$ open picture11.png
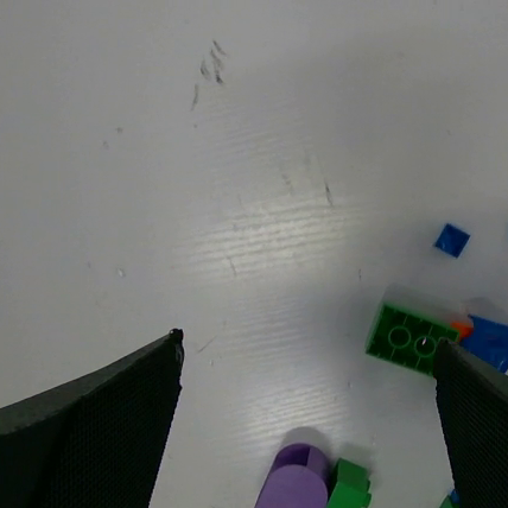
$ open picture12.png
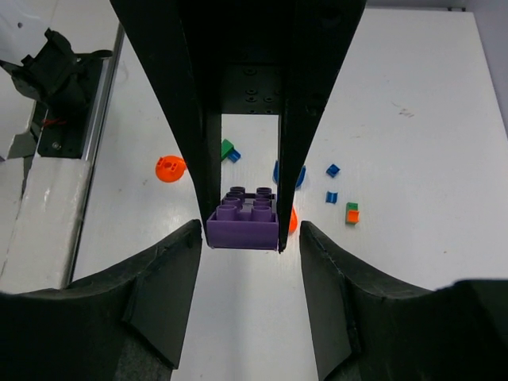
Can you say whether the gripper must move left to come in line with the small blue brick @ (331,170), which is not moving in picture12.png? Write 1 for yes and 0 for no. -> 0
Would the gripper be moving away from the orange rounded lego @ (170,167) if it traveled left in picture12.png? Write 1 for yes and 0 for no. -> 0
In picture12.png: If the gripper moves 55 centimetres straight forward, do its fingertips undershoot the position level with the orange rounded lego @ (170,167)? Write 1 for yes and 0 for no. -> 0
